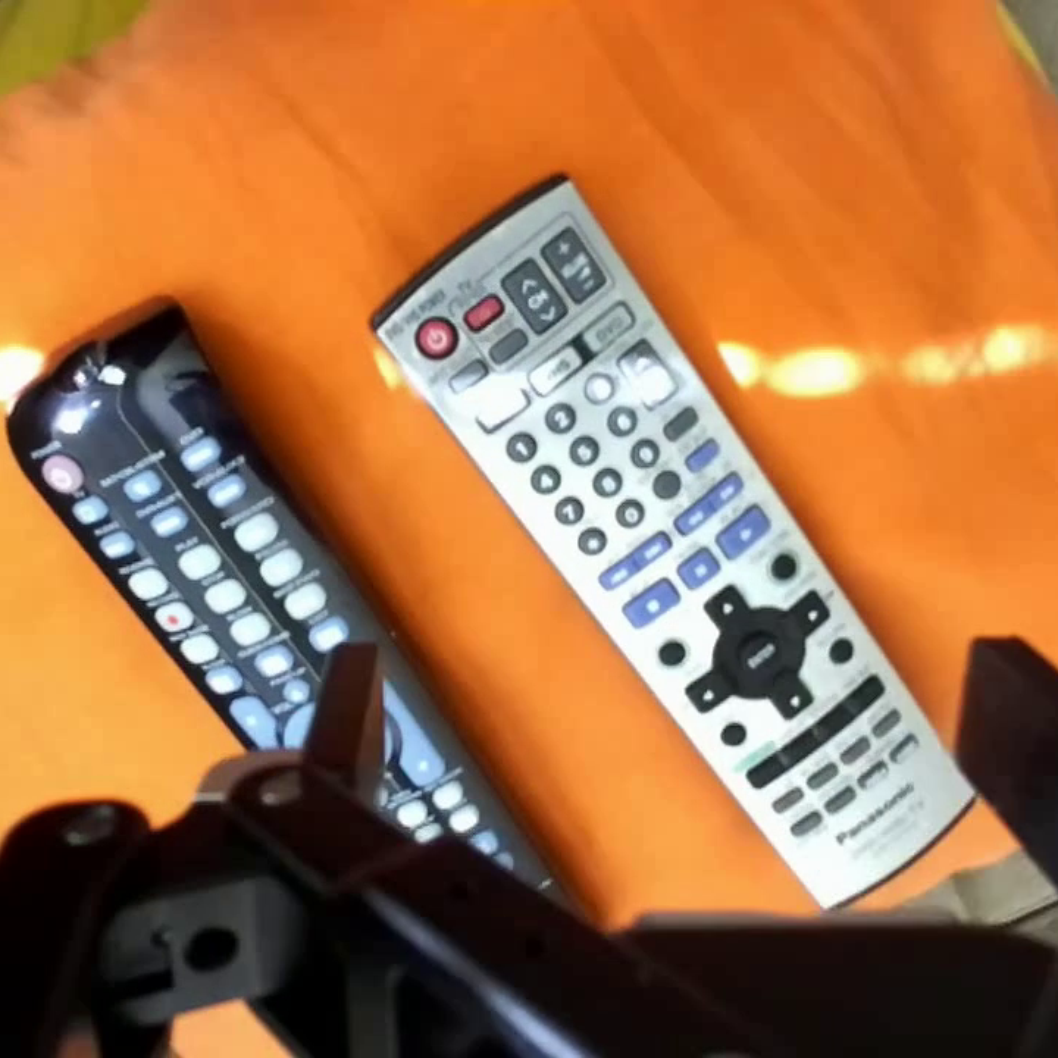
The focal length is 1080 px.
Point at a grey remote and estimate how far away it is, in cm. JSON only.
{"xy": [522, 332], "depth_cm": 22.5}
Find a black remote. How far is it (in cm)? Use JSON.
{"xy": [131, 438], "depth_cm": 21.6}
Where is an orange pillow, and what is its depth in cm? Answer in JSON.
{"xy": [823, 156], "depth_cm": 23.7}
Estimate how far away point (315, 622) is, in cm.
23.2
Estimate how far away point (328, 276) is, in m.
0.231
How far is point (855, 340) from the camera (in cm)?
24.1
